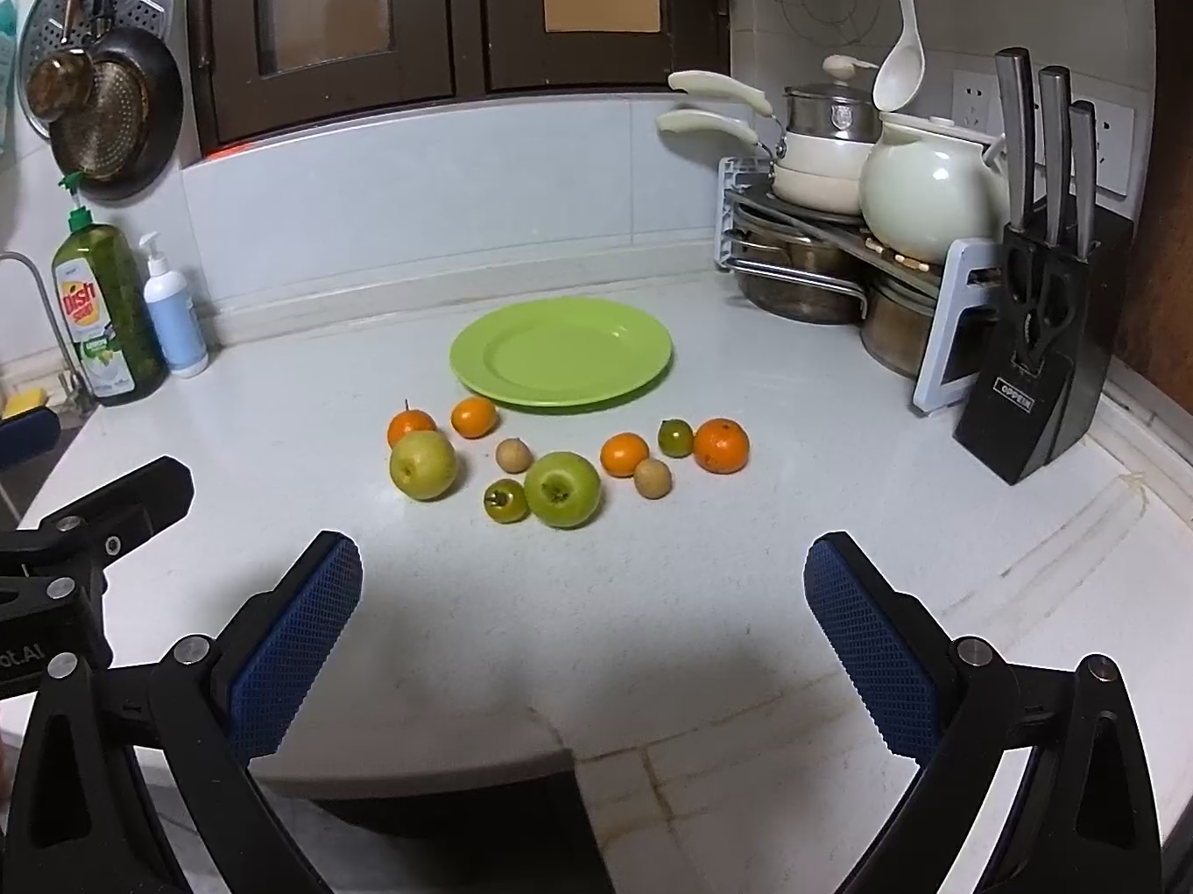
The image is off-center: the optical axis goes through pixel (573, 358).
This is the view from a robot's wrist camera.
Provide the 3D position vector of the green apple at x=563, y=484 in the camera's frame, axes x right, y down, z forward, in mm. [-13, 70, 333]
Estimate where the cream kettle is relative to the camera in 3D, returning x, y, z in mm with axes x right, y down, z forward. [295, -166, 364]
